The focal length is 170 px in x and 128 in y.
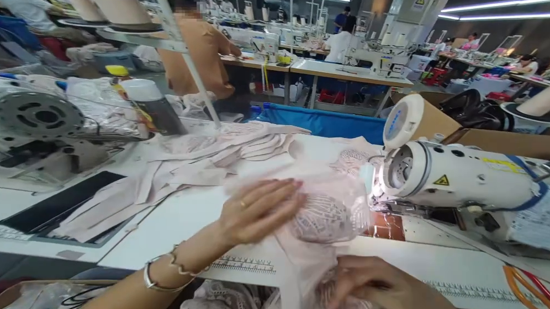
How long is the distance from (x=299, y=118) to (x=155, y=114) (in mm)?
525

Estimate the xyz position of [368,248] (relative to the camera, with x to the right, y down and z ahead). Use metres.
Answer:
(0.181, 0.248, 0.294)

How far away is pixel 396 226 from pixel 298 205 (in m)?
0.307

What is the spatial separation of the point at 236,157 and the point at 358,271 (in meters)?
0.435

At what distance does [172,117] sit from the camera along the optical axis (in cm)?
56.5

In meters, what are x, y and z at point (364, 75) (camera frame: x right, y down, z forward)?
(0.760, -0.906, 1.415)

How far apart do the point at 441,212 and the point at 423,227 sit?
7.9cm

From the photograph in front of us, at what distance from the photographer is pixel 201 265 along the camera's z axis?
0.241 m

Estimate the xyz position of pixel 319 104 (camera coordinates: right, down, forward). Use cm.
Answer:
(55.7, -81.9, 215.9)

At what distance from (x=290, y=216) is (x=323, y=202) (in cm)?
5.0

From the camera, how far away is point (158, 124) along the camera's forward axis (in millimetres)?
565

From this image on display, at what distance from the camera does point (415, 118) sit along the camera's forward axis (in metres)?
0.204

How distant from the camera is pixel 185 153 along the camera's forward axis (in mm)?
472

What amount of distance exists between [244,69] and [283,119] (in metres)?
1.155

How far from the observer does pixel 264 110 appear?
0.848 meters

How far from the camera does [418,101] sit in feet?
0.672

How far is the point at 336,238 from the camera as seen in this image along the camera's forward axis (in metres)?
0.192

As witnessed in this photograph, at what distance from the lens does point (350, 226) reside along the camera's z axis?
20.3 centimetres
